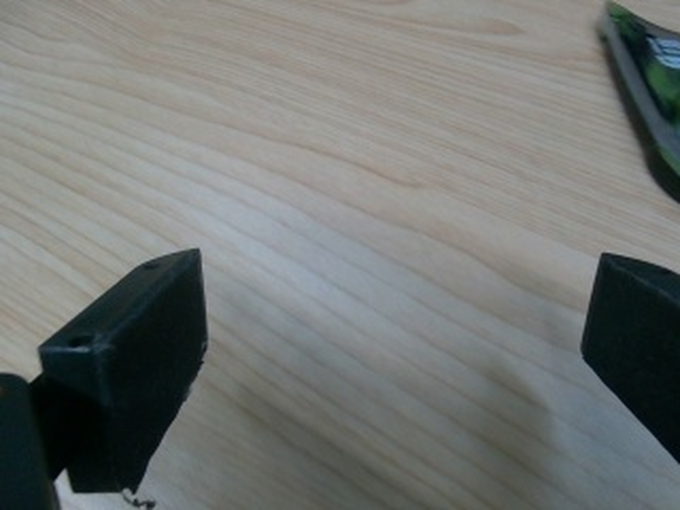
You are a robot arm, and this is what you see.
Relative to the camera, the point at 207,166 is deeper than the point at 589,262 by 0.02 meters.
With the point at 596,464 set to zero depth, the point at 122,128 sits at 0.06 meters.
The distance from the camera to the point at 22,56 is 0.18 meters.
The point at 530,143 has a depth from the camera of 0.15 meters.
The picture puts the point at 253,353 at a depth of 0.12 meters.
